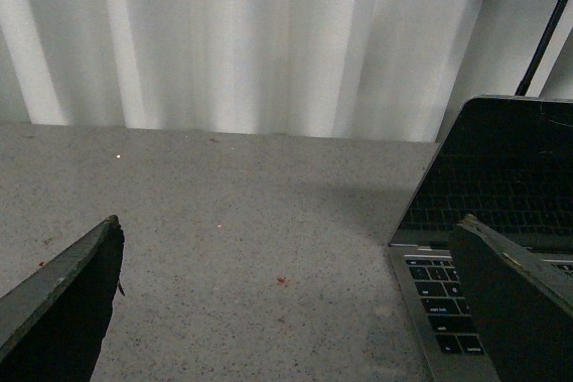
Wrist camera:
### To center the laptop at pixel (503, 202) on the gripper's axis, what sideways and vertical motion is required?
Right 232 mm and down 166 mm

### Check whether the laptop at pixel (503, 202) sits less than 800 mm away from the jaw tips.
Yes

